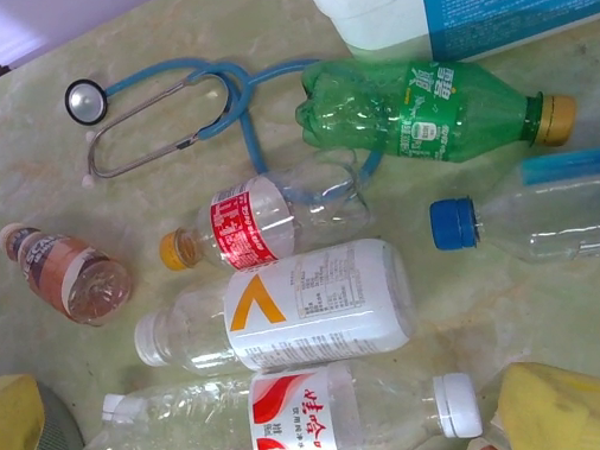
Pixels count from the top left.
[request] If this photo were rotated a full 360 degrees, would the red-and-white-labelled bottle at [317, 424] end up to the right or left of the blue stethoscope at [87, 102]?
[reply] Right
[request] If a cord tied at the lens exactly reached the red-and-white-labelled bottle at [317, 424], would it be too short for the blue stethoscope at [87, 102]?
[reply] Yes
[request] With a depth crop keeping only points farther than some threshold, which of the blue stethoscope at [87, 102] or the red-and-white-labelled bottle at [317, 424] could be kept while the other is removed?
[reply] The blue stethoscope
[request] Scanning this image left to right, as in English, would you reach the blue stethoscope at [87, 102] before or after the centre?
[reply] Before
